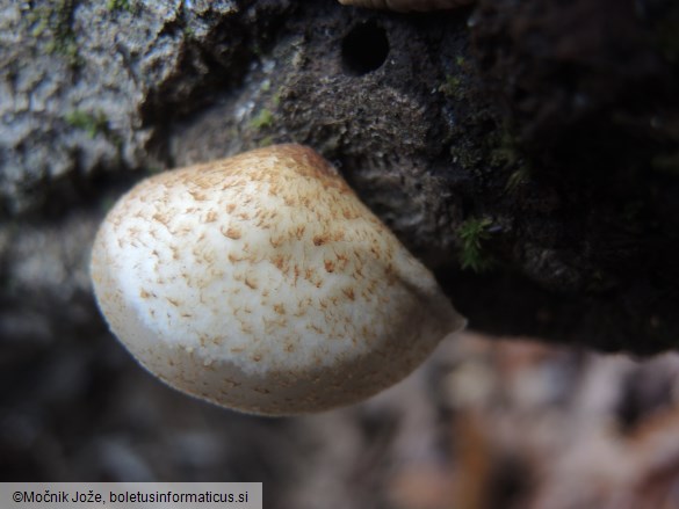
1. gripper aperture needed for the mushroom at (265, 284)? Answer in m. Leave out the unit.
0.031
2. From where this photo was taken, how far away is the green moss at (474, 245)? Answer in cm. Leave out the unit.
8.7
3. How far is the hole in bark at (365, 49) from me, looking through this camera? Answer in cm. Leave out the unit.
8.5
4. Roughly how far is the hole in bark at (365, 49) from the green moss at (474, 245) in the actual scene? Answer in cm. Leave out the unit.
2.0
